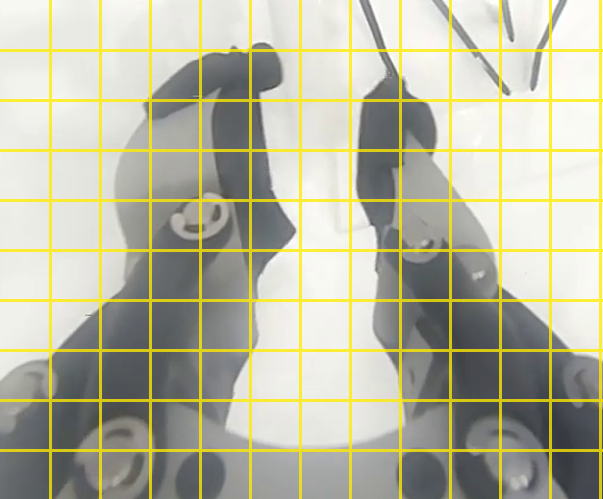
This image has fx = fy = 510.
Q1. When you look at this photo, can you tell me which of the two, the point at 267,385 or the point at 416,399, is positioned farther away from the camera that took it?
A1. the point at 267,385

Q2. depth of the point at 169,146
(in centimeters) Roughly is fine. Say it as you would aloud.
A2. eleven centimetres

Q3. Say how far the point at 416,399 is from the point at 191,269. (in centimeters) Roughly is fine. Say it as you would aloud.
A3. four centimetres

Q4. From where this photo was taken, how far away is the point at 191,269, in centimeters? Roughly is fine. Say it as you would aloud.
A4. nine centimetres

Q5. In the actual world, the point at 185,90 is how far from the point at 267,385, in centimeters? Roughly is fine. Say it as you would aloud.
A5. seventeen centimetres

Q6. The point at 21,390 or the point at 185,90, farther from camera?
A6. the point at 185,90

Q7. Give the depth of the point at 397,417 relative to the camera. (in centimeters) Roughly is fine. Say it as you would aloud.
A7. thirty-one centimetres

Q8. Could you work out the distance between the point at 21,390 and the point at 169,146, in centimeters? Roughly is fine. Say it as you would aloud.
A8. five centimetres

